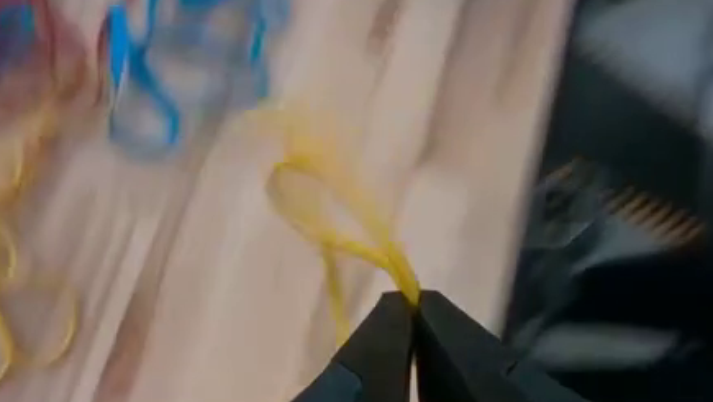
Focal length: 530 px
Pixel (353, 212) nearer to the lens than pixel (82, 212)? Nope.
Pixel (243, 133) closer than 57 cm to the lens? Yep.
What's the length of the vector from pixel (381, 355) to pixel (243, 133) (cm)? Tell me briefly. About 23.8 cm.
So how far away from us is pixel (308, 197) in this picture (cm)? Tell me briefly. 31.0 cm.
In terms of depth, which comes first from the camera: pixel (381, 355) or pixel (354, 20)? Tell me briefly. Closer: pixel (381, 355)
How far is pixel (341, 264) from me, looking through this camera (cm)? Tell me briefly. Looks like 31.5 cm.
